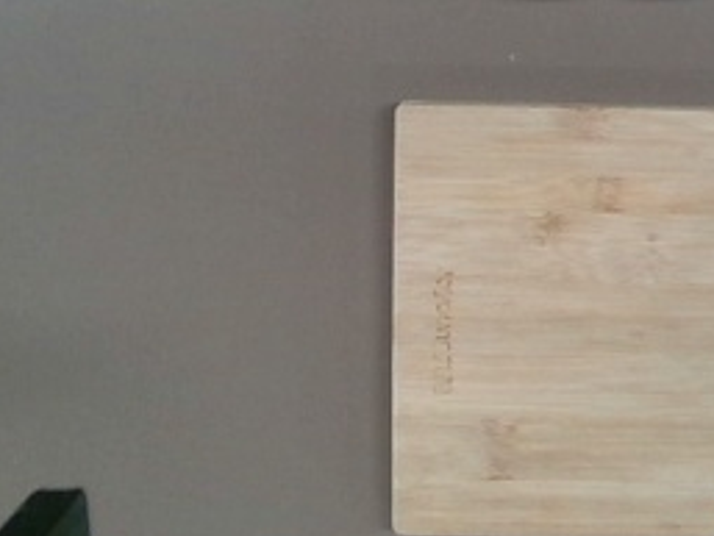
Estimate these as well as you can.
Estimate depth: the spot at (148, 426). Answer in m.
0.625 m
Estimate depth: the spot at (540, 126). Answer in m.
0.540 m
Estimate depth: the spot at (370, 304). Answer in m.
0.591 m
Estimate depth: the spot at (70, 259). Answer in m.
0.604 m
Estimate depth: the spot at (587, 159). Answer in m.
0.542 m
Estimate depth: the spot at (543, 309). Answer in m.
0.567 m
